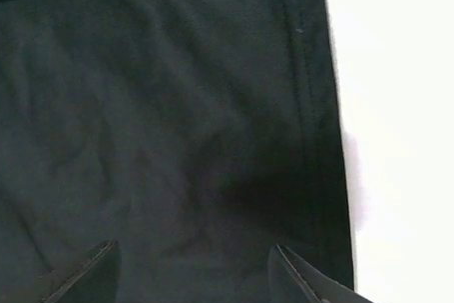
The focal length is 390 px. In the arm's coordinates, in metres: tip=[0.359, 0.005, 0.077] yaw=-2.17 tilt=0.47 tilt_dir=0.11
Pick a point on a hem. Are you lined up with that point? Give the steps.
Hem: pixel (314, 145)
Where the gripper would land: (237, 182)
Offset right in the picture ≈ 0.036 m
Offset up in the picture ≈ 0.025 m
Picture right, in the arm's axes = (cos(yaw), sin(yaw)) = (cos(-2.17), sin(-2.17)) = (-0.564, -0.826)
Picture up, in the arm's axes = (-sin(yaw), cos(yaw)) = (0.826, -0.564)
Move = offset right × picture right + offset up × picture up = 0.036 × (-0.564, -0.826) + 0.025 × (0.826, -0.564) = (0.000, -0.044) m
Target = tip + move = (0.359, 0.005) + (0.000, -0.044) = (0.359, -0.039) m
Length of the move = √(0.000² + (-0.044)²) = 0.044 m
Lined up (within 0.02 m)? 0.044 ≥ 0.02, so no
